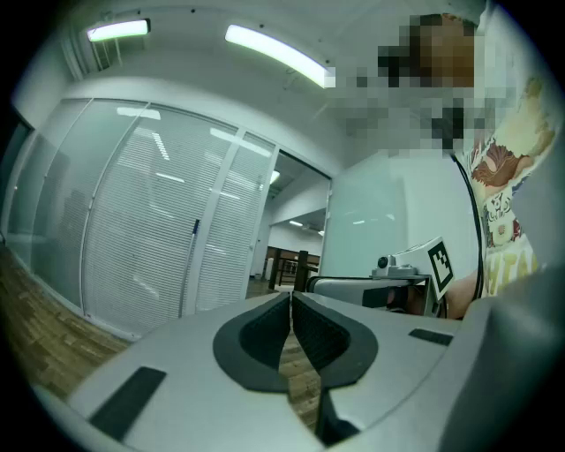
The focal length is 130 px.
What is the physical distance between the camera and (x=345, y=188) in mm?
1681

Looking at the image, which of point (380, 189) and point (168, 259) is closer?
point (168, 259)

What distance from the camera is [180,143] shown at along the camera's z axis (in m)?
1.057

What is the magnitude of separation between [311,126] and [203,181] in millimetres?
1865

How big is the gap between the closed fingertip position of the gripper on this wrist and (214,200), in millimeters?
1302

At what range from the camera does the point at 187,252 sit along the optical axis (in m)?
1.040

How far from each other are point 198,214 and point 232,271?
2.092ft

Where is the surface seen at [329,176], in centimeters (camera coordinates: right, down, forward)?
(68.8, -77.1, 191.1)

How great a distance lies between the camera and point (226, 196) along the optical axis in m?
1.240

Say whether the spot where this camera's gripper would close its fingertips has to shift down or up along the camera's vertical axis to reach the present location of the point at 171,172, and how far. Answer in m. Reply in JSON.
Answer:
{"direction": "up", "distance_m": 0.577}

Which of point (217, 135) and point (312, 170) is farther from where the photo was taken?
point (312, 170)

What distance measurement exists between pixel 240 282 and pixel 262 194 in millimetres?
951

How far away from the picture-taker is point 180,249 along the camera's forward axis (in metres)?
1.011

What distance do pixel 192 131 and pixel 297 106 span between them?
1.730 metres

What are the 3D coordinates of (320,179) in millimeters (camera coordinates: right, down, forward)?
(572, -742, 2007)

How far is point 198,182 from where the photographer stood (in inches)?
44.54

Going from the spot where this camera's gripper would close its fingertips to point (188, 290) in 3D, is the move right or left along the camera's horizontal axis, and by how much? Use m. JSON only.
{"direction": "left", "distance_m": 0.881}

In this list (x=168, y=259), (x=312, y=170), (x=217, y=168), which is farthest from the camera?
(x=312, y=170)

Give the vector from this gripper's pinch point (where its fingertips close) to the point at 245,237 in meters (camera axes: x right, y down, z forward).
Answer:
(-0.397, 0.054, 1.192)

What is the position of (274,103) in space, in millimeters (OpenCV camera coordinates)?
(-162, -1875, 1605)

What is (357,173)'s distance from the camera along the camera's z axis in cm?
153.5

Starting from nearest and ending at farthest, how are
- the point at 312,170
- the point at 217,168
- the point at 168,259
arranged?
the point at 168,259 < the point at 217,168 < the point at 312,170

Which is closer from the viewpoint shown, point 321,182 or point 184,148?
point 184,148

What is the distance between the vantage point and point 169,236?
38.31 inches

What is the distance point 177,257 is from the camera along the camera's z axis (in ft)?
3.239

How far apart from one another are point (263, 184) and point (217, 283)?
3.724 ft

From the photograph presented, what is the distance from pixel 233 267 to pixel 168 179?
1.069 m
